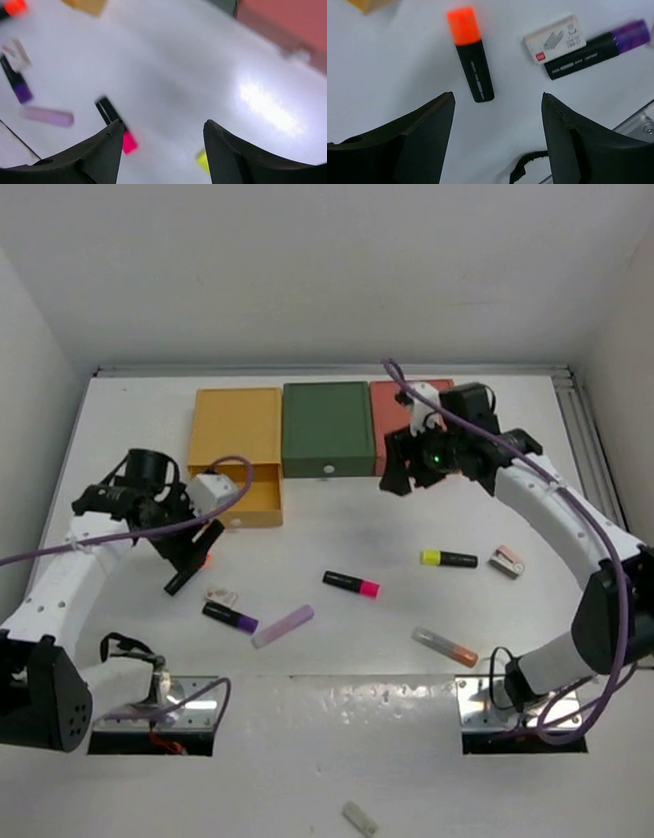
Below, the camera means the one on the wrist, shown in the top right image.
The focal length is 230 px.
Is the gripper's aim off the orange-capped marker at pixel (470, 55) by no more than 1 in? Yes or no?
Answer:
no
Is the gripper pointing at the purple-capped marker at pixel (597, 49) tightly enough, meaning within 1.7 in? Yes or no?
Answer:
no
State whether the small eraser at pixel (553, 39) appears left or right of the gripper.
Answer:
right
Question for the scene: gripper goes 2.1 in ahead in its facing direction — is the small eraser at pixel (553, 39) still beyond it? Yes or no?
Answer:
yes
